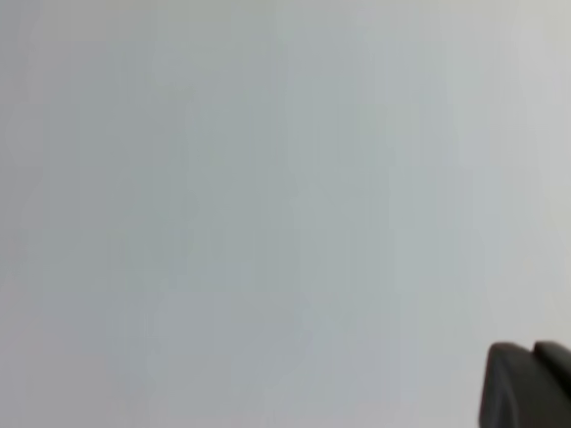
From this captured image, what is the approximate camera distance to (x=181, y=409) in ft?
1.209

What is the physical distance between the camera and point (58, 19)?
33.9 centimetres

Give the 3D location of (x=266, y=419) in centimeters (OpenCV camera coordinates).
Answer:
(-1.2, 12.9, 37.2)

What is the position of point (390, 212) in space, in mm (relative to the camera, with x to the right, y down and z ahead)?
(63, -1, 359)

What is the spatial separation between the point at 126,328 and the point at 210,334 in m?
0.050

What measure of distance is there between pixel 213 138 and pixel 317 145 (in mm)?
62

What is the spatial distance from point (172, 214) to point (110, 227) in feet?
0.123

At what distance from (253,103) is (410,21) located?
4.03 inches

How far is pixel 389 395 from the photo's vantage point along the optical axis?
37.4cm

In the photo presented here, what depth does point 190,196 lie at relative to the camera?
35.2 cm

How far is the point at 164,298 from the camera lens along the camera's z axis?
35.8 centimetres

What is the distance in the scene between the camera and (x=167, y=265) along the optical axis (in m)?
0.356

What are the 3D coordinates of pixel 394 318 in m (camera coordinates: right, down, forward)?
(0.067, 0.065, 0.367)

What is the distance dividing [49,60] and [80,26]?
26 millimetres

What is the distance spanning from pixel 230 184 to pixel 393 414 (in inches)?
6.99

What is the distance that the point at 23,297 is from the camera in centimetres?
35.4

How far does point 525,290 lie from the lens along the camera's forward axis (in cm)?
36.9

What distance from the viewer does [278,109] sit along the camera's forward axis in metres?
0.349
